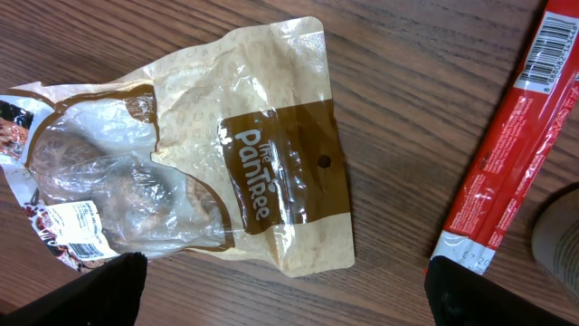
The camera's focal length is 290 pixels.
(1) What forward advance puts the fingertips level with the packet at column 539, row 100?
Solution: ~6.5 cm.
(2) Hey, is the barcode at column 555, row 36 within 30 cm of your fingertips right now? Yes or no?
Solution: Yes.
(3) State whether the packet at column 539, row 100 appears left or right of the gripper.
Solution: Right.
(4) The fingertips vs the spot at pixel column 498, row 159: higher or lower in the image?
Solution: Lower.
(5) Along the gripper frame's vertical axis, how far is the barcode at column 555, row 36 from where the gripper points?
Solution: 6.8 cm up.
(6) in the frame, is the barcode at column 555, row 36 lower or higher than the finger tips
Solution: Higher.
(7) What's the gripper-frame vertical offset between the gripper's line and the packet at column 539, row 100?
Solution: 4.1 cm up.
